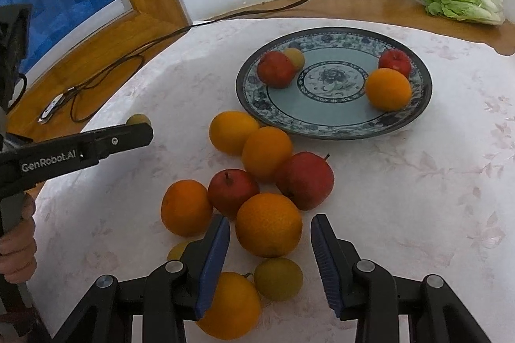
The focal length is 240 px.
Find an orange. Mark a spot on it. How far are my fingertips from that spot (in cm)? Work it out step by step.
Where the fingertips would meet: pixel (272, 226), depth: about 12.9 cm
Orange: pixel (269, 225), depth: about 11.1 cm
Ahead = object depth - fingertip depth = 11.1 - 12.9 = -1.8 cm
Right of the fingertips: about -0.2 cm
Down from the fingertips: about -0.5 cm
Total distance = sqrt(ahead^2 + right^2 + down^2) = sqrt((-1.8)^2 + (-0.2)^2 + (-0.5)^2) = 1.9 cm
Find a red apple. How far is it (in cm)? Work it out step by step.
Location: (304, 179)
Edge pixels: (287, 160), (326, 197)
Size in the image = sqrt((326 - 287)^2 + (197 - 160)^2) = 54 px
True size: about 3.0 cm
Distance = focal length * true size / size in the image = 240 * 3.0 / 54 = 13.3 cm
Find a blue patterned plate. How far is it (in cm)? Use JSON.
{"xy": [326, 103], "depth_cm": 18.9}
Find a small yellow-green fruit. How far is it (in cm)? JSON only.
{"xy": [278, 278], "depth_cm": 10.5}
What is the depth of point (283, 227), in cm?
11.1
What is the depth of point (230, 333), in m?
0.089
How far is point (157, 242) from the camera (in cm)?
14.9
